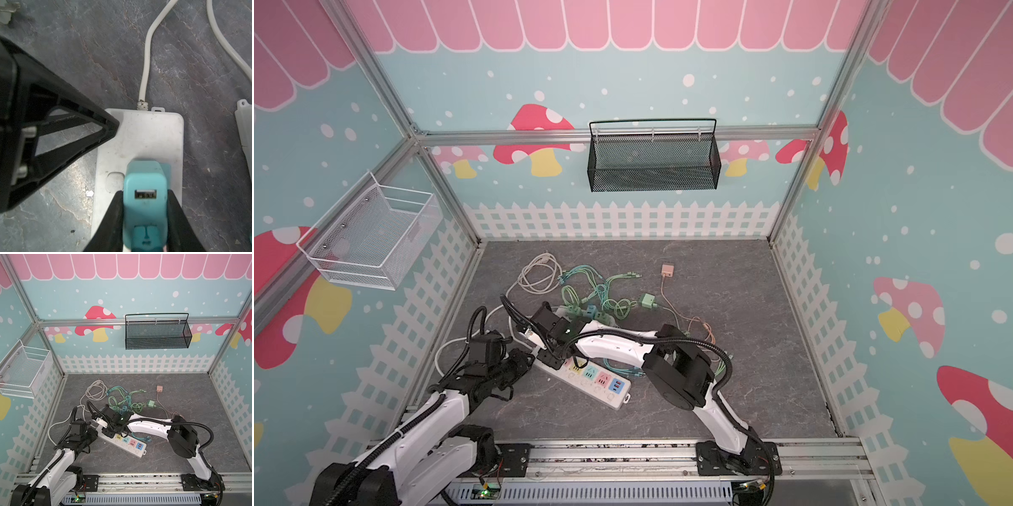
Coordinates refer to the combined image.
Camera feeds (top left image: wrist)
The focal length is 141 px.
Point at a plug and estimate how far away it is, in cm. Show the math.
Position in the image: (144, 174)
Endpoints: (123, 206), (167, 206)
Size in the image = 167 - 123 = 44 px
True size ≈ 2.5 cm
Distance = focal length * true size / size in the image = 141 * 2.5 / 44 = 8.0 cm
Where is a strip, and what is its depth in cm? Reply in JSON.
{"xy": [143, 130], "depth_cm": 12.8}
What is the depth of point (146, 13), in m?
0.173
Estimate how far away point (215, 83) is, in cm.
16.8
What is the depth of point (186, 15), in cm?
17.5
